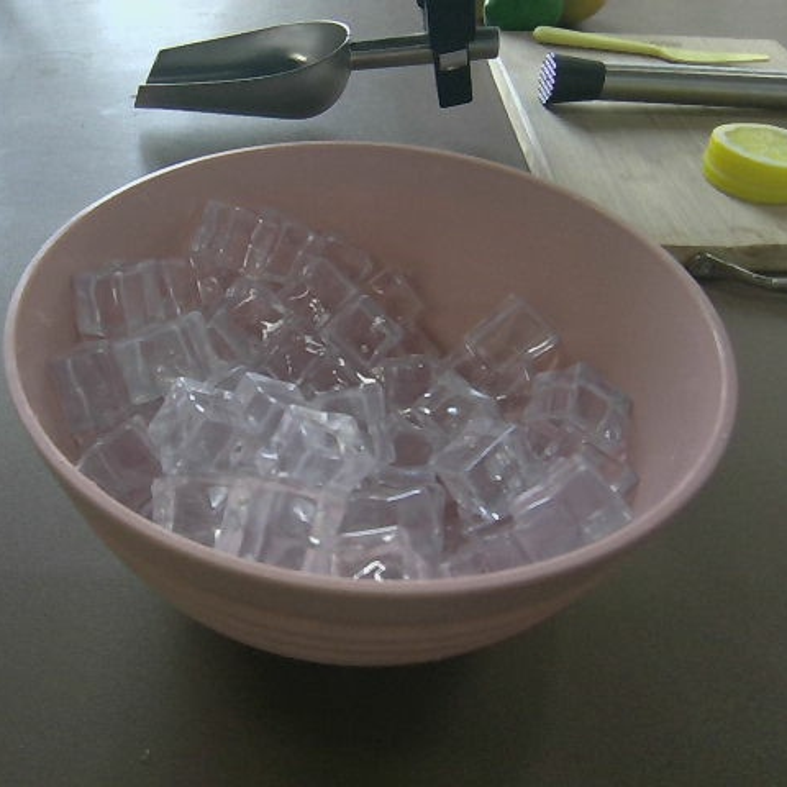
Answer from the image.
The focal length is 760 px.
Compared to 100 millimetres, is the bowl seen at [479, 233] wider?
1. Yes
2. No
1
